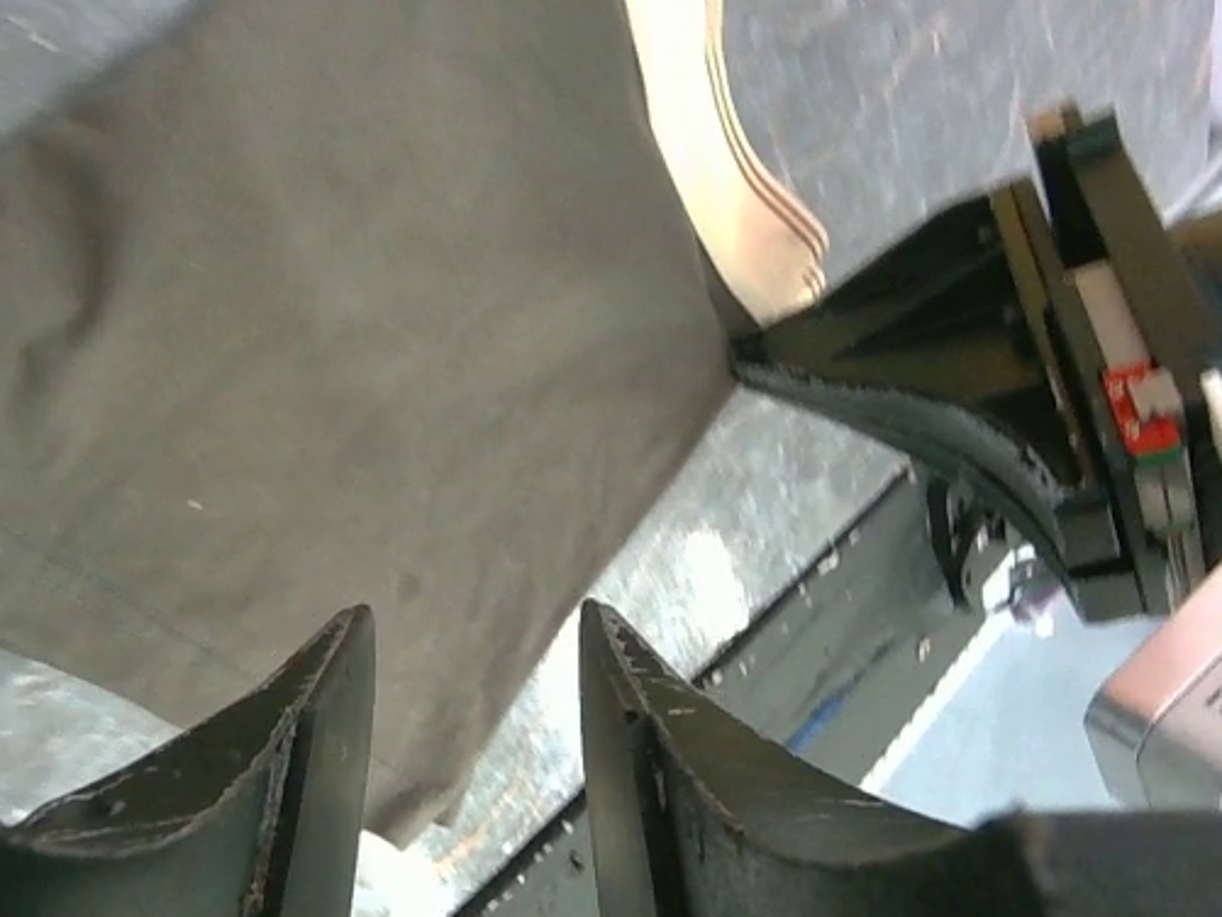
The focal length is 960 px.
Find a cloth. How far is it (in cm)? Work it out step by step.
Position in the image: (332, 318)
Endpoints: (78, 100), (469, 770)
Size in the image = √((469 - 78)² + (770 - 100)²) = 776 px
Real size ≈ 18.6 cm
Distance from the camera = focal length · real size / size in the image = 960 · 18.6 / 776 = 23.0 cm
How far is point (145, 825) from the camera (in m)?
0.067
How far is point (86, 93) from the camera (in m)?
0.171
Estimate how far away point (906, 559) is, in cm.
40.2
